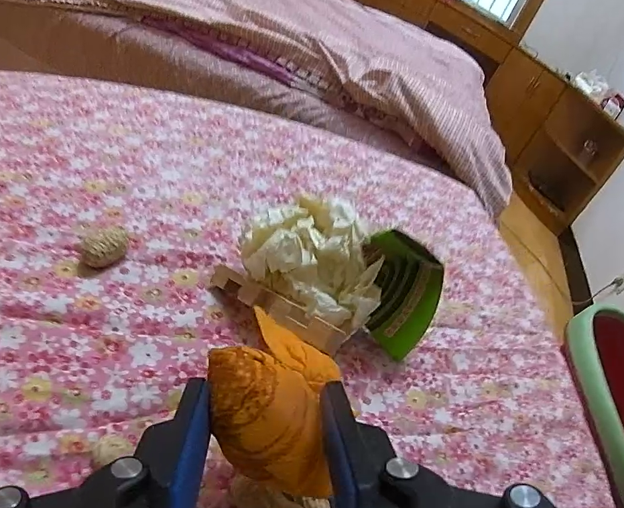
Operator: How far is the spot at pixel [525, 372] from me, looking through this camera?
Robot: 10.0 inches
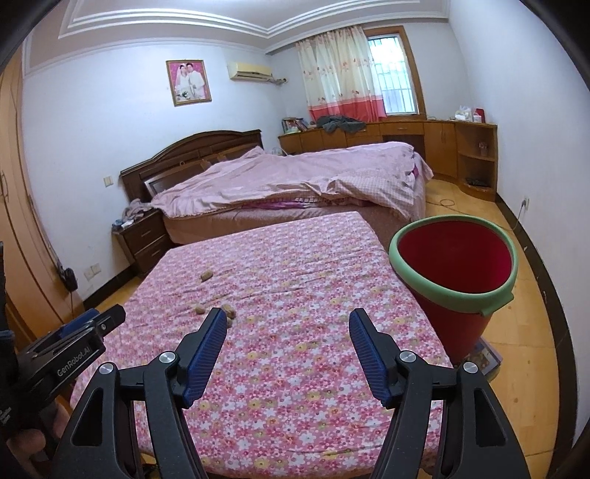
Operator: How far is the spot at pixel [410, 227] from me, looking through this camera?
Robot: 15.9 inches
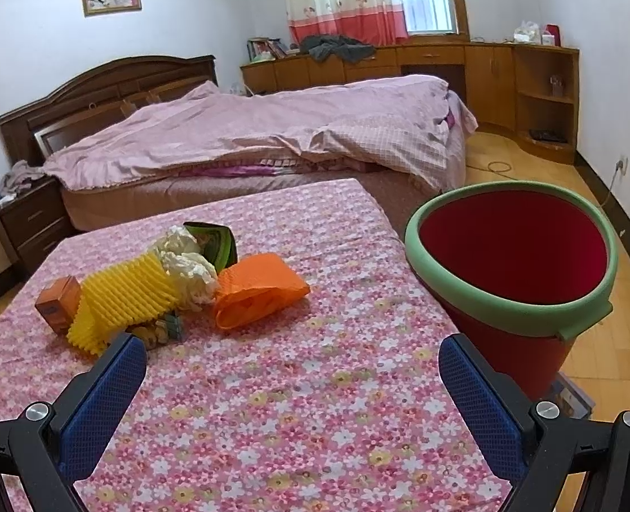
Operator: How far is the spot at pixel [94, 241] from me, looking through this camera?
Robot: 20.5 inches
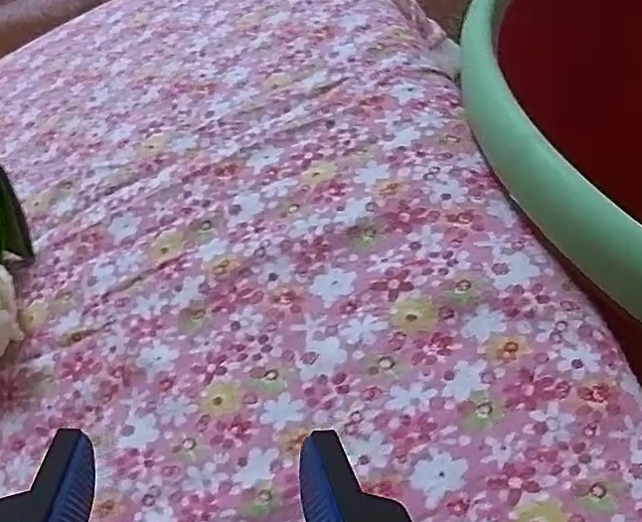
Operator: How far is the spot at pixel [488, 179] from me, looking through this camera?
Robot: 7.8 inches
